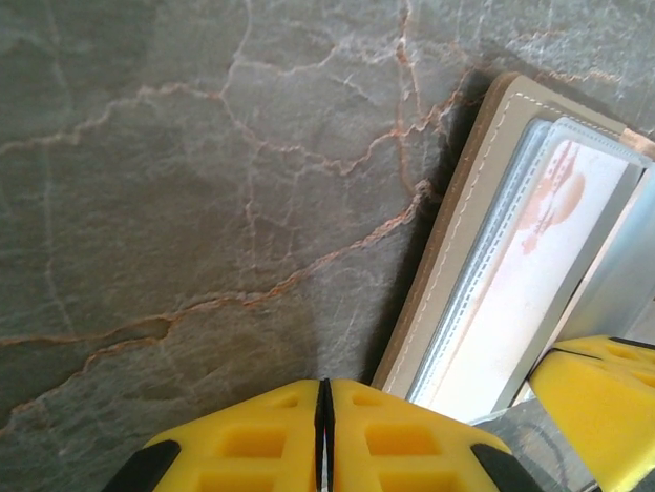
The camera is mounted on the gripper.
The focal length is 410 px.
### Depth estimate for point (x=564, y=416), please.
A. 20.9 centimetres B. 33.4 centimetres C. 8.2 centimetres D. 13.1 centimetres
D

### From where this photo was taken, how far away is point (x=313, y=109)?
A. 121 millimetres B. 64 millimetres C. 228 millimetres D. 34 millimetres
B

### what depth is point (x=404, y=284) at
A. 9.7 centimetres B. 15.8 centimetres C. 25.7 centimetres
A

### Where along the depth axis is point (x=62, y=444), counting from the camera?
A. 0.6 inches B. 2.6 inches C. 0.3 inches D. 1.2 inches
B

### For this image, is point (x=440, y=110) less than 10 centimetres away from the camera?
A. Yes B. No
A

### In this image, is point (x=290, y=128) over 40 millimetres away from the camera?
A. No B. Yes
B

